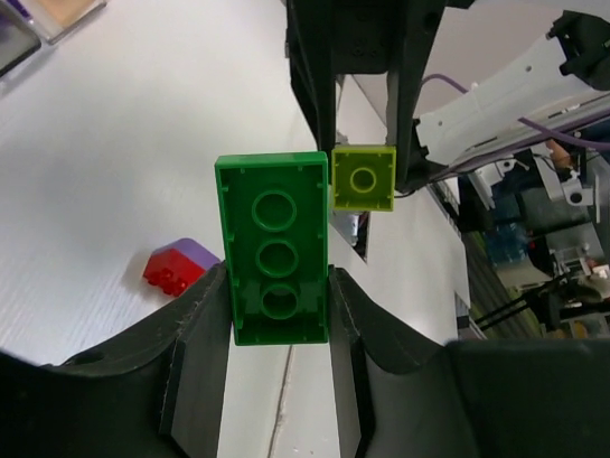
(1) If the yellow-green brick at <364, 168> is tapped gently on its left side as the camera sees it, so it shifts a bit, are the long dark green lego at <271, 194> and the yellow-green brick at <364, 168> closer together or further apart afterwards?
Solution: further apart
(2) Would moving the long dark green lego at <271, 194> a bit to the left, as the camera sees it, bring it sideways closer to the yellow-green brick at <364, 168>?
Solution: no
